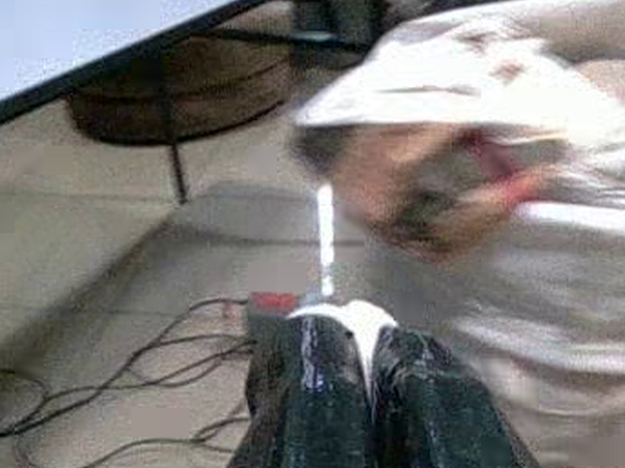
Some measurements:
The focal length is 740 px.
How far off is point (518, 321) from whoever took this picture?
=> 453 mm.
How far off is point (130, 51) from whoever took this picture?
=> 677 mm.
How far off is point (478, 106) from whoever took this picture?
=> 456 mm.
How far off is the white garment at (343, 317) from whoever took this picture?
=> 102 mm.
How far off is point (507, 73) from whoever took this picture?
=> 512 mm.
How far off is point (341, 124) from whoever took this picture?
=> 456 mm.
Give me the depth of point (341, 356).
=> 85 mm.
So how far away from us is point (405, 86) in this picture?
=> 478 mm.
